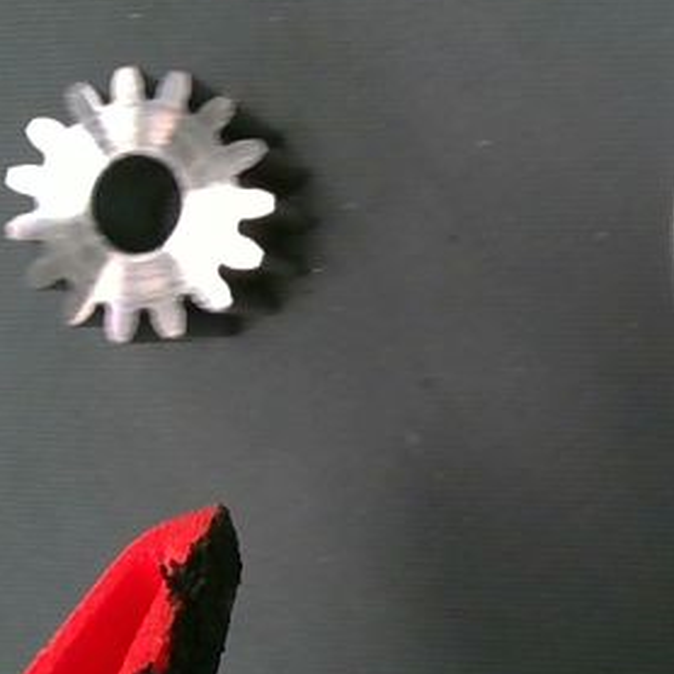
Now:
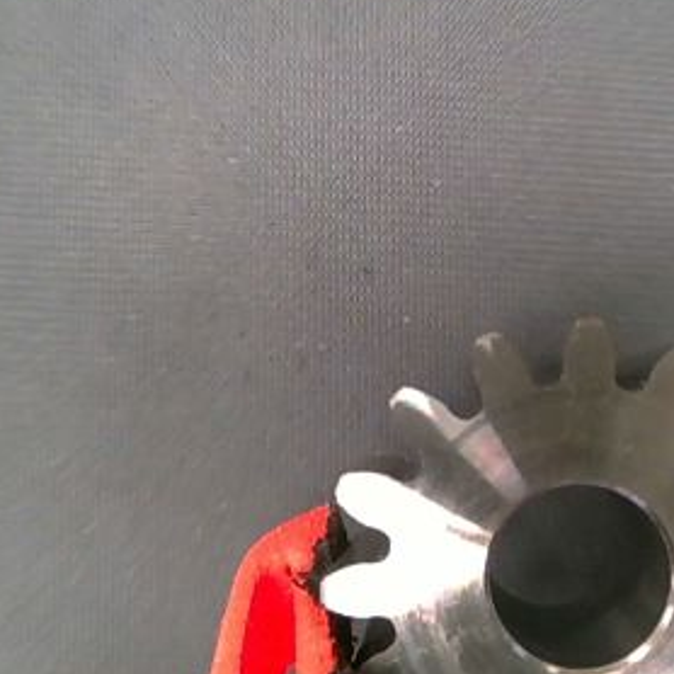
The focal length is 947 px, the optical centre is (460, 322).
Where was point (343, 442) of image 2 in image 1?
hidden
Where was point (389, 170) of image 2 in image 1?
out of view
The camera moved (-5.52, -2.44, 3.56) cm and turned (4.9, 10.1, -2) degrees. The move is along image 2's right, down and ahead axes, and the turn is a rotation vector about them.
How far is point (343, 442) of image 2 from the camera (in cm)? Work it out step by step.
In image 1: hidden, so can't triangulate
Estimated depth ≈ 11.6 cm
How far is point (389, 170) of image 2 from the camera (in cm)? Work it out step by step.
In image 1: out of view, so can't triangulate
Estimated depth ≈ 11.9 cm
